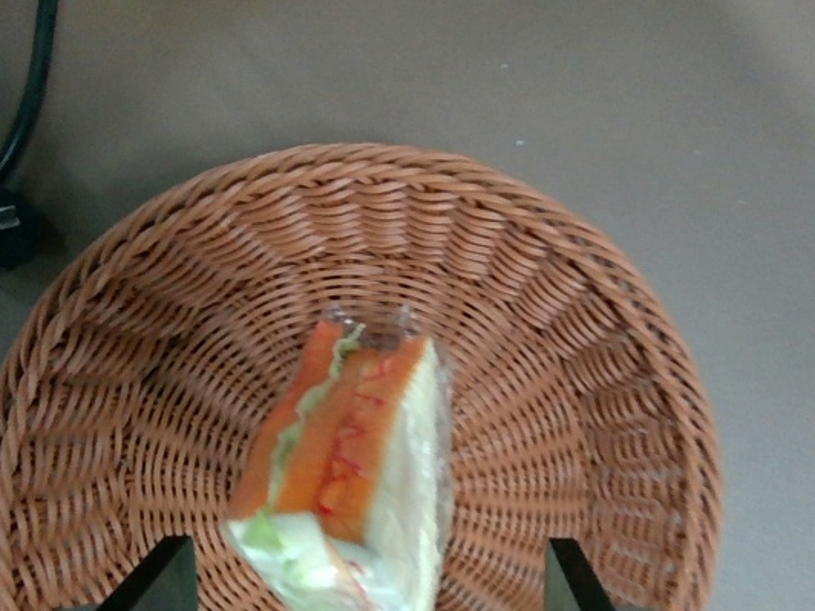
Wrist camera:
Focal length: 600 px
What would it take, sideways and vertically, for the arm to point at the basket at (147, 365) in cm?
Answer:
left by 10.6, up by 3.3
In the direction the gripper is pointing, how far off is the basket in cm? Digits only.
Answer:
10.4
